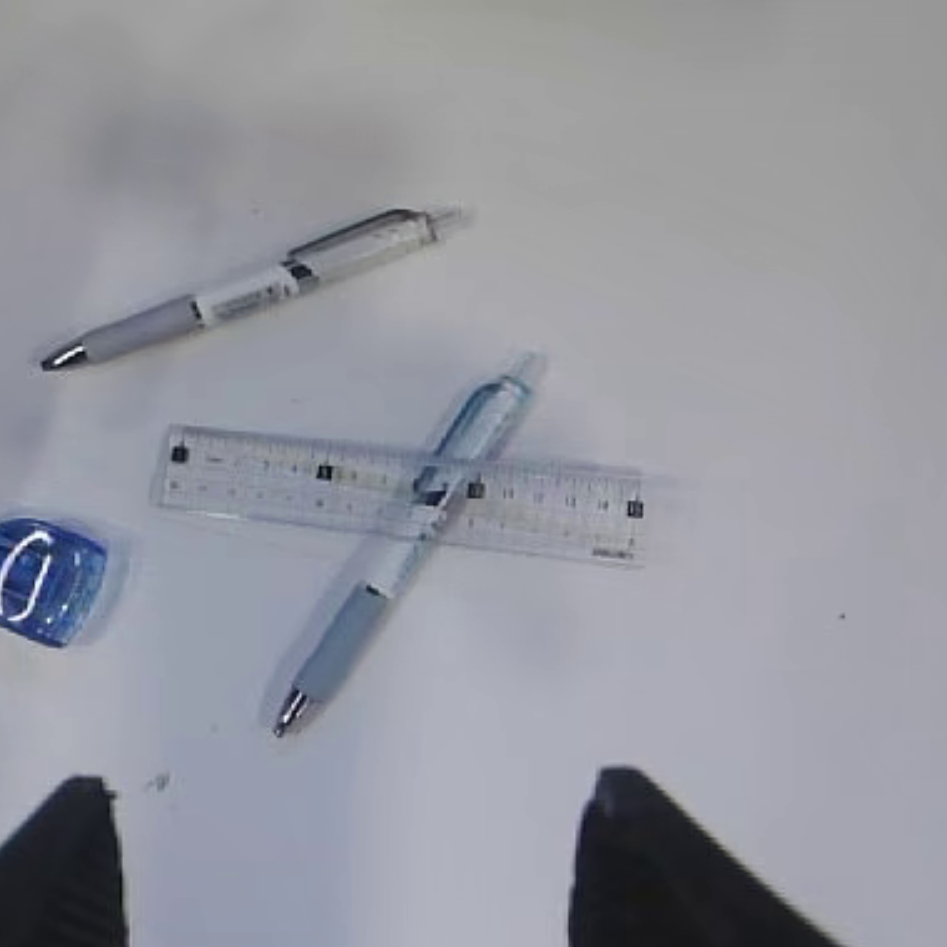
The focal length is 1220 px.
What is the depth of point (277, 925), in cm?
38.3
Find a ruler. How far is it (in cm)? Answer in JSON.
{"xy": [581, 512], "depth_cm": 39.4}
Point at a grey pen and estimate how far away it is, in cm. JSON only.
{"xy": [487, 417], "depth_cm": 39.6}
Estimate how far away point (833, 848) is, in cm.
37.9
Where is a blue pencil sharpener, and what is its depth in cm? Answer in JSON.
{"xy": [33, 571], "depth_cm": 38.2}
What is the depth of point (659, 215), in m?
0.411
